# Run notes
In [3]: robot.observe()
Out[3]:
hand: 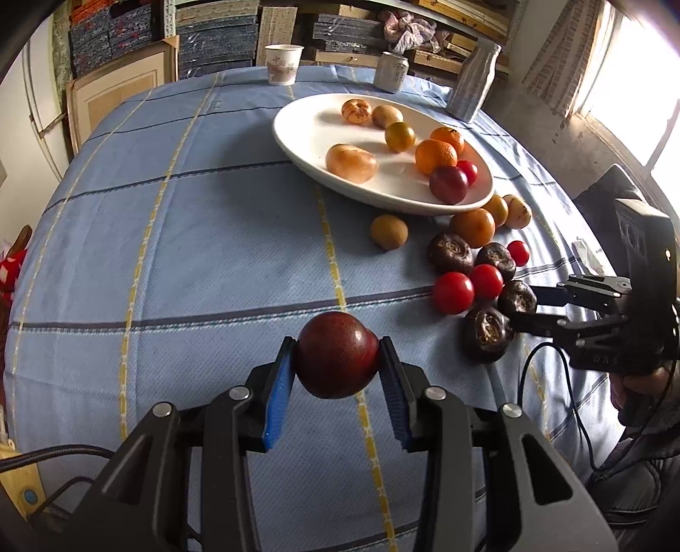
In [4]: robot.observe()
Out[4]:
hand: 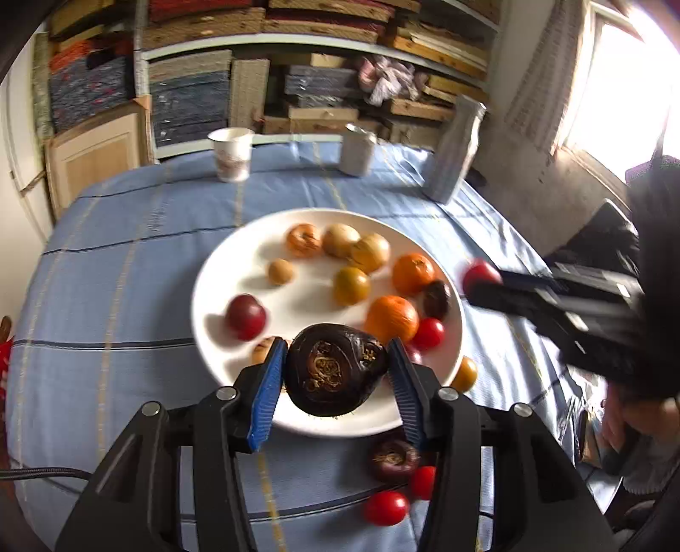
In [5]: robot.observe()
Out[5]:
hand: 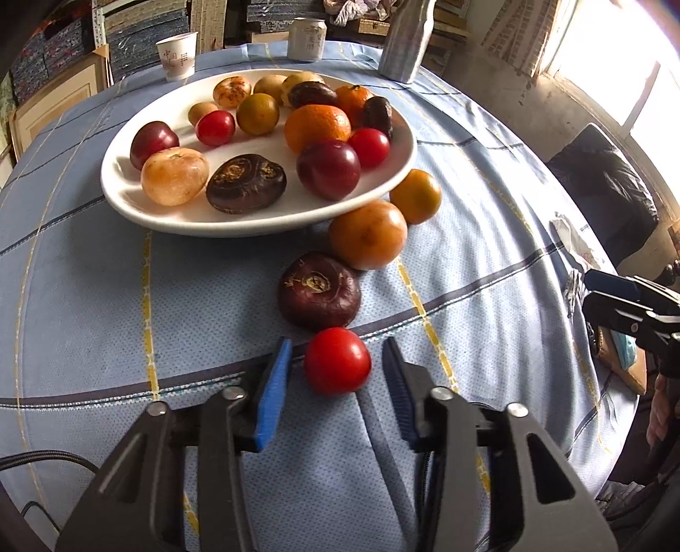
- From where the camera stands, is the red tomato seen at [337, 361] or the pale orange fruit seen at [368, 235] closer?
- The red tomato.
